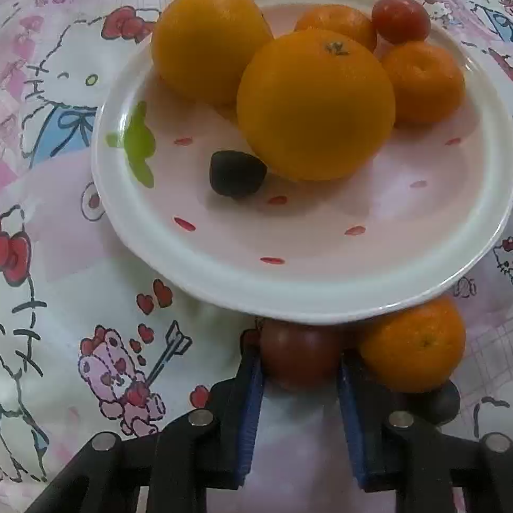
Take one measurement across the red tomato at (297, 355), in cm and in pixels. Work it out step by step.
Real size: about 2.8 cm
Edge pixels: (260, 352), (339, 359)
Apparent size = sqrt((339 - 260)^2 + (359 - 352)^2) = 79 px
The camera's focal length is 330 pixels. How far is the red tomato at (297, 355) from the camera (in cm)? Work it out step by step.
Depth = focal length * real size / apparent size = 330 * 2.8 / 79 = 11.7 cm
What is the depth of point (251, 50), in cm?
11.0
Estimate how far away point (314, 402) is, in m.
0.121
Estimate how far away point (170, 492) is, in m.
0.053
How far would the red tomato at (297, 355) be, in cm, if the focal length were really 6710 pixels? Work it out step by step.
Depth = focal length * real size / apparent size = 6710 * 2.8 / 79 = 237.8 cm
